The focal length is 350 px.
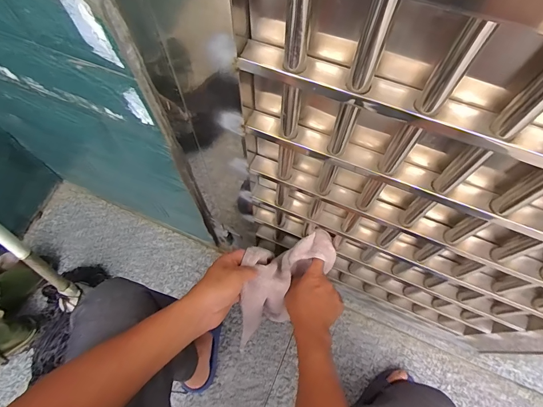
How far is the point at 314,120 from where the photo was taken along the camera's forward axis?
15.23 inches

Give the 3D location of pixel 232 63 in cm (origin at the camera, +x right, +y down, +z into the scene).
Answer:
(-3.4, -12.0, 30.1)

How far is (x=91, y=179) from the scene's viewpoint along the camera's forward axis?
1.072 m

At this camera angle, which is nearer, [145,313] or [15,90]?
[145,313]

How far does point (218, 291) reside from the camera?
46.8cm

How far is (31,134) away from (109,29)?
58.9cm

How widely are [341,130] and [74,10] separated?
26.5 cm

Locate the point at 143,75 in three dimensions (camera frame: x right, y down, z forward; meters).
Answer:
(-0.139, -0.139, 0.376)

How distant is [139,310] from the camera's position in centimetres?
45.0

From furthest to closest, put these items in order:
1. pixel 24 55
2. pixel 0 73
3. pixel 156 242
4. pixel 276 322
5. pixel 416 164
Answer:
1. pixel 156 242
2. pixel 276 322
3. pixel 0 73
4. pixel 24 55
5. pixel 416 164

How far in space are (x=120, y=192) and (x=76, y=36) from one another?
81.8cm

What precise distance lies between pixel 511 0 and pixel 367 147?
370mm

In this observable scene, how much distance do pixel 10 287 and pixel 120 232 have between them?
29.9 centimetres

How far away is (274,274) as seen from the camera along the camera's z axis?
1.803 ft

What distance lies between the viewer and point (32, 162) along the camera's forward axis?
3.041ft

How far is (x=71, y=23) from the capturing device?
0.320 meters

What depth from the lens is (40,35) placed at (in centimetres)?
36.4

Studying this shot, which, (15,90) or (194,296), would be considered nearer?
(194,296)

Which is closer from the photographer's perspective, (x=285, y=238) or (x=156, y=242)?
(x=285, y=238)

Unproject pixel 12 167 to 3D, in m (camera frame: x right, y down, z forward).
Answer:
(-0.661, -0.091, 0.860)

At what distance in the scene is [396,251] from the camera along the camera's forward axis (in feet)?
1.874

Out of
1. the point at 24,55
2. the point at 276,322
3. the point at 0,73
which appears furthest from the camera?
the point at 276,322

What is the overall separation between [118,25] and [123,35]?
1.1 cm
